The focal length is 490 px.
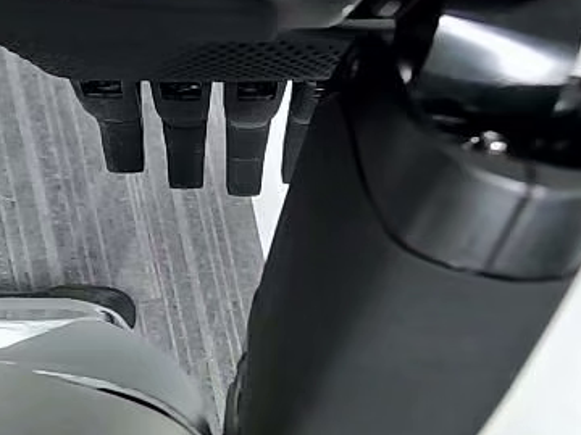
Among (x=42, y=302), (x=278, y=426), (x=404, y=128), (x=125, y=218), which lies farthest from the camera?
(x=125, y=218)

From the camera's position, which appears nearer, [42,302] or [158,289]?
[42,302]

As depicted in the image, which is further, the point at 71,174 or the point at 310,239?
the point at 71,174

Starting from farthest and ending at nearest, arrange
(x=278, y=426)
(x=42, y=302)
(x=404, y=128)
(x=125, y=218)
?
(x=125, y=218), (x=42, y=302), (x=278, y=426), (x=404, y=128)

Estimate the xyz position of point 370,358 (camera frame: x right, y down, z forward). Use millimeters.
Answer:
(10, 17, 65)

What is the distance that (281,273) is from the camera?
7.2 centimetres

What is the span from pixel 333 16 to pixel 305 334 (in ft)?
0.14

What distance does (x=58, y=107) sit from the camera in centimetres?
54.4

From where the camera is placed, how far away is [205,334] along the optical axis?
0.63 meters

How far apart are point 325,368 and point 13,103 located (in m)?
0.58

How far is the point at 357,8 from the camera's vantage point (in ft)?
0.21

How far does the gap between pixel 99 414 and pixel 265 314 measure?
0.05 meters

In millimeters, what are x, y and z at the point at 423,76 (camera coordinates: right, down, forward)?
(15, -16, 56)

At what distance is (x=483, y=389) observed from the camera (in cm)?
6.8

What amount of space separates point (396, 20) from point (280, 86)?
6.3 centimetres

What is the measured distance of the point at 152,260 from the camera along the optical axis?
1.972 feet

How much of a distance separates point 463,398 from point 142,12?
0.06 m

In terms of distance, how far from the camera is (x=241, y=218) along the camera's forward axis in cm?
65.5

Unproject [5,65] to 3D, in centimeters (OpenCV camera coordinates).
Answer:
(-32.5, -17.4, 51.6)

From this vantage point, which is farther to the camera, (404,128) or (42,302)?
(42,302)

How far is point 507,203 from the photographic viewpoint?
5.1 centimetres

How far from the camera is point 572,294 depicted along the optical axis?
293mm

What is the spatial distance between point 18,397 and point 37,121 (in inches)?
20.63
